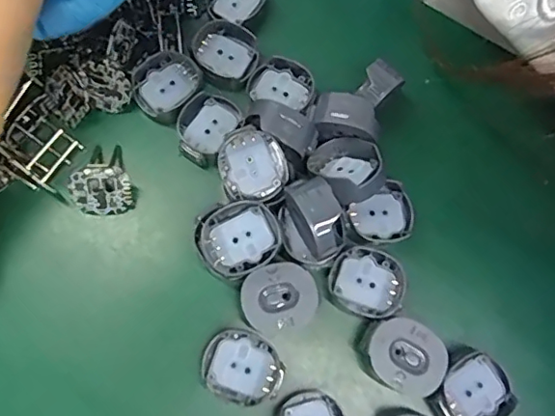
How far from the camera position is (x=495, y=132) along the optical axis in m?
0.225

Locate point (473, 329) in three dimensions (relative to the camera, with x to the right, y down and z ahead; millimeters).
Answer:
(76, 47, 221)

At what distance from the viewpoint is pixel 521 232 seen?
22.5cm

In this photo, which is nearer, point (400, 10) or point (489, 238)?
point (489, 238)

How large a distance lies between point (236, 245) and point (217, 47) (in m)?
0.088

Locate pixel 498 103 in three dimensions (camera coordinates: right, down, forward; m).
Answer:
(0.092, -0.044, 0.228)

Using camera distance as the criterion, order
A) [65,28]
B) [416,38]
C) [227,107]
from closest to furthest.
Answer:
[65,28] → [227,107] → [416,38]

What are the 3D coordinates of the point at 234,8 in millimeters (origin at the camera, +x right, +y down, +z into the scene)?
(-19, -89, 235)

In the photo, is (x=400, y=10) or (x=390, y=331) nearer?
(x=390, y=331)

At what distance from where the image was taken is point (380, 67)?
213mm

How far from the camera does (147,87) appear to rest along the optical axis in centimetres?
22.3

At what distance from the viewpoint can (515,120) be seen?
223 millimetres

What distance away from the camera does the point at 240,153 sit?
0.207 meters

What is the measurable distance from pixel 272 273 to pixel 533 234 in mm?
107

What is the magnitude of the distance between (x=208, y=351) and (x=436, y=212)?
0.347 feet

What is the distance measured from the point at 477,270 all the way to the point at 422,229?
2.7 cm

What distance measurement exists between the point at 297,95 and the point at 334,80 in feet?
0.089

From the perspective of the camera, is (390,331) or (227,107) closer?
(390,331)

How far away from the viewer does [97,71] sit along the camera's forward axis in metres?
0.208

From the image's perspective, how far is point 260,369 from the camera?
20.3 centimetres

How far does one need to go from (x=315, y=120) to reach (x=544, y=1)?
92mm

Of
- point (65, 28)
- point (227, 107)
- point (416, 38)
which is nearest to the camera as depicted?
point (65, 28)

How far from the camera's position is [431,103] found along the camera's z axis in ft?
0.778
